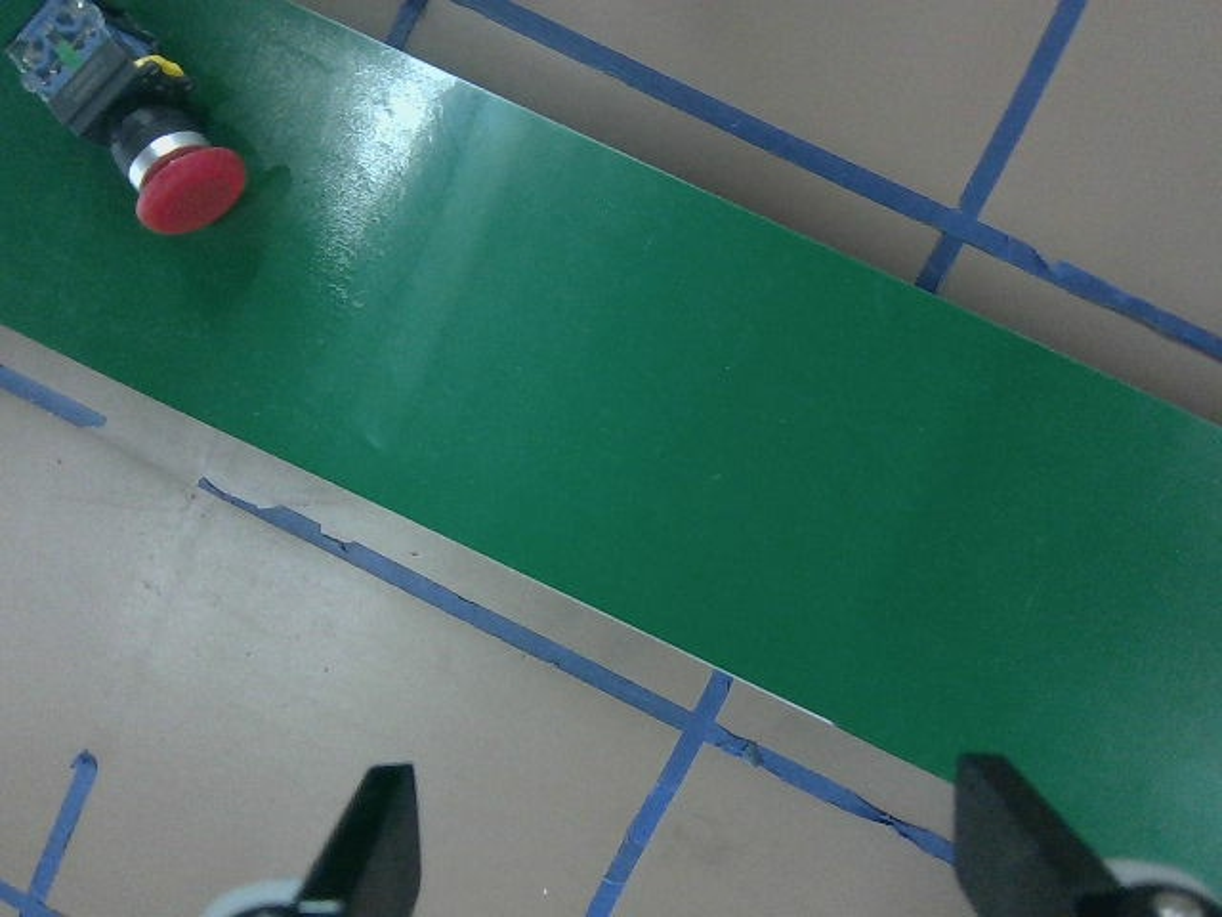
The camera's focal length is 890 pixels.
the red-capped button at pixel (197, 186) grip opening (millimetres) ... 38
